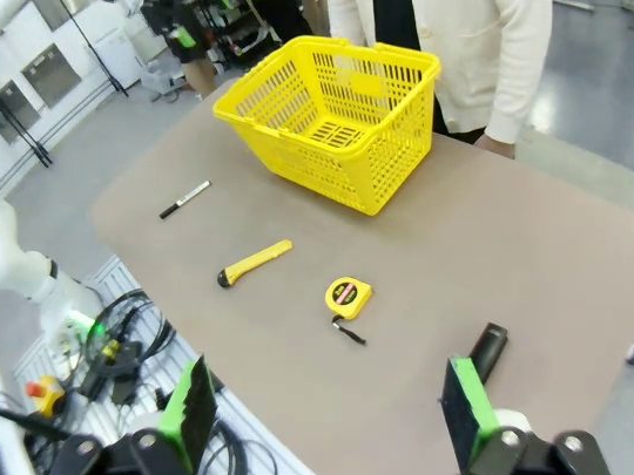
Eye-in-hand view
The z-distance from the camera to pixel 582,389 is 44.5 centimetres.
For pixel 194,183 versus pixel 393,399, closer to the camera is pixel 393,399.
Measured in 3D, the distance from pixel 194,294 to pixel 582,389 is 64.2 centimetres.
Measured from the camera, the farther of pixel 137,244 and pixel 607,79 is pixel 607,79.
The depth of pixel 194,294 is 74.7 centimetres.
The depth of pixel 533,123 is 193.5 centimetres.
